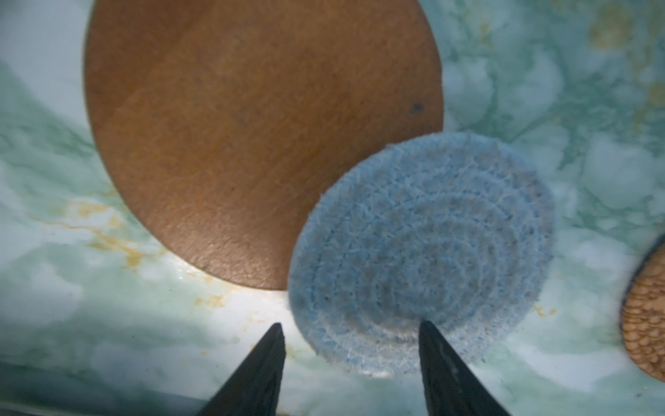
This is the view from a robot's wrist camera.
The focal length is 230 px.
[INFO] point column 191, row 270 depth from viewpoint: 10 cm.
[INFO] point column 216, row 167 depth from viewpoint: 8 cm.
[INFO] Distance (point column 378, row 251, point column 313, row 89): 5 cm.
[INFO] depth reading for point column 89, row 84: 7 cm.
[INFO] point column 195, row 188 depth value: 8 cm.
